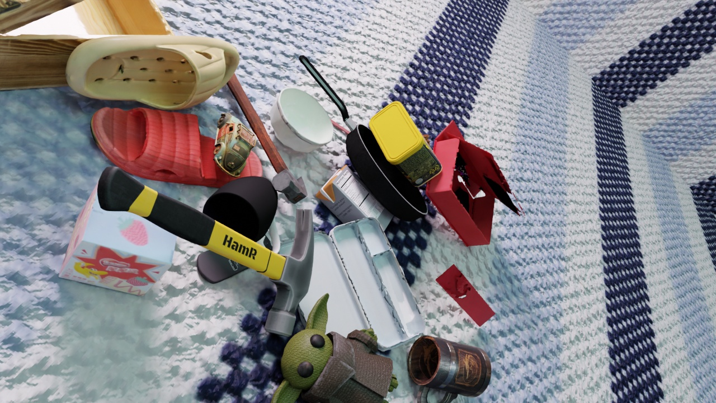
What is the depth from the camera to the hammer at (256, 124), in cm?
81.8
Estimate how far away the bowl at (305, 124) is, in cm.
87.8
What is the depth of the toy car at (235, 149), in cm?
72.3
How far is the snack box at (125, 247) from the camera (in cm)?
56.7
